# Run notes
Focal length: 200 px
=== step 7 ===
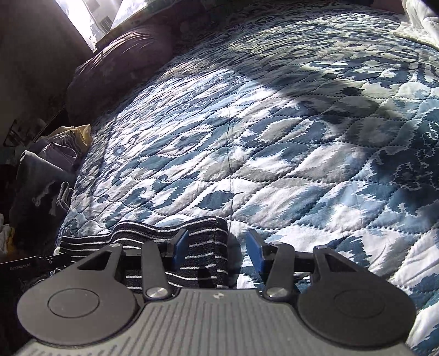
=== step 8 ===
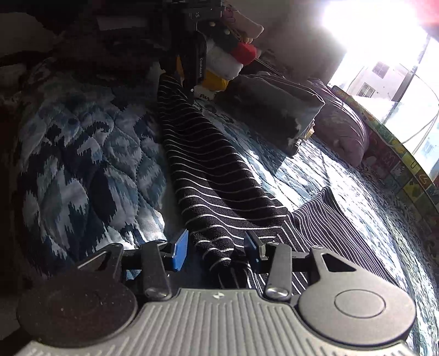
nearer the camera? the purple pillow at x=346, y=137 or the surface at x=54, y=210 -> the surface at x=54, y=210
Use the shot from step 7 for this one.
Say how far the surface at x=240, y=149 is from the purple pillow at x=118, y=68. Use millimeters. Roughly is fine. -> ~1000 mm
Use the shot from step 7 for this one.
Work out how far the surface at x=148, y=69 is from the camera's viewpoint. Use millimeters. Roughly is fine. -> ~902 mm
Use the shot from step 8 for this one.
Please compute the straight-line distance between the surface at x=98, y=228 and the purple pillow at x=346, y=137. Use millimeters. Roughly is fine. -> ~1242 mm
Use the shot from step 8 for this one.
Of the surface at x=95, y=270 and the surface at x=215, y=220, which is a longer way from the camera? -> the surface at x=215, y=220
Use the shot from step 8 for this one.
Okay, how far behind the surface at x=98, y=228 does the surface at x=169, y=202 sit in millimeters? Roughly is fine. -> ~49 mm
